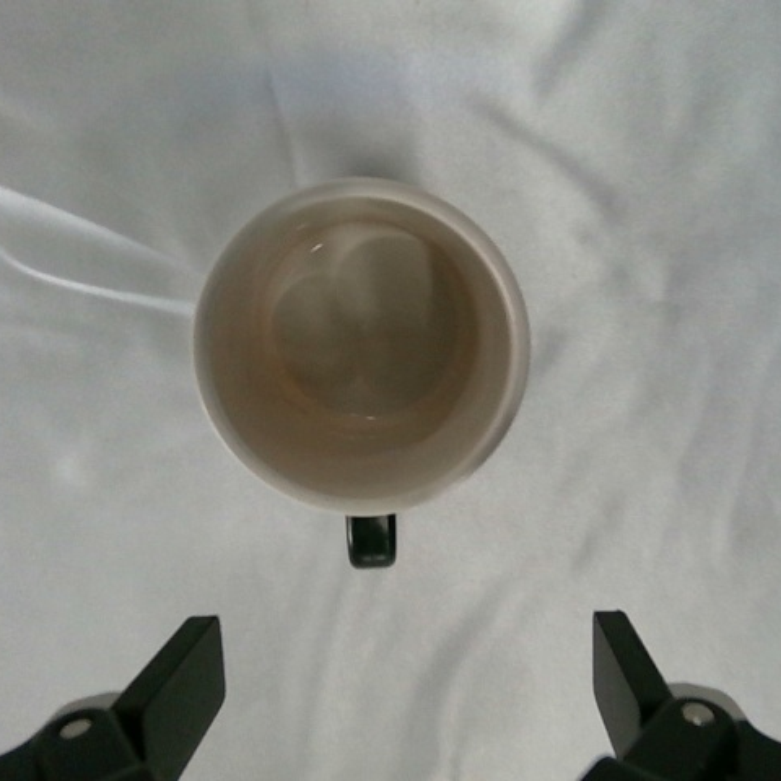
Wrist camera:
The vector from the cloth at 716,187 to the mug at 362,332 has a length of 0.159 metres.
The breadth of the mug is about 0.111 metres.
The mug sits 0.252 metres from the camera.
